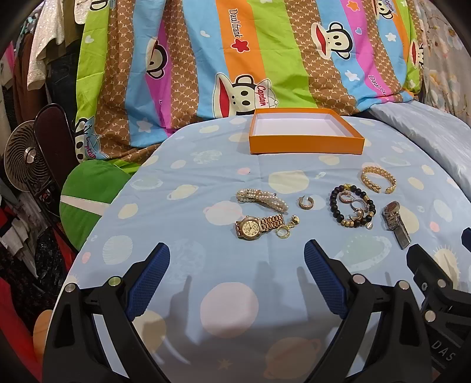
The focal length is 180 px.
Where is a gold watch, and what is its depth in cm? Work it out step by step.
Location: (257, 226)
Opposite edges: (235, 228), (279, 226)
Span in pixels = √((279 - 235)² + (228 - 226)²) = 44 px
Real span ≈ 4.4 cm
Distance from the camera = focal length × real span / span in pixels = 180 × 4.4 / 44 = 18.0 cm
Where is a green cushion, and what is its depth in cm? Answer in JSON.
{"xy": [87, 200], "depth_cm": 37.6}
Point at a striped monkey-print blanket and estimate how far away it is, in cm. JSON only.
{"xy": [235, 58], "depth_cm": 49.9}
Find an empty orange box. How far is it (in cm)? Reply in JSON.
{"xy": [306, 144], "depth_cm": 27.5}
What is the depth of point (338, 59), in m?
0.48
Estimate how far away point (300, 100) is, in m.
0.53
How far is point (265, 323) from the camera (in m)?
0.11
